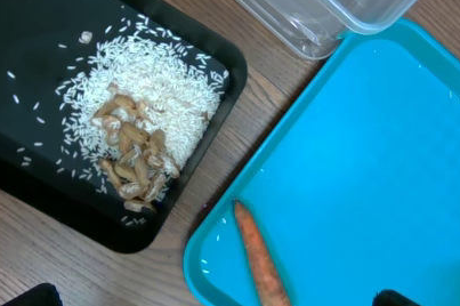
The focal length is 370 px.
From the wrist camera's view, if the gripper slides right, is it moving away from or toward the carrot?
Toward
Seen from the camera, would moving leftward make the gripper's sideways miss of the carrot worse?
Yes
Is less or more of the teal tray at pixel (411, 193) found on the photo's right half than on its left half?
More
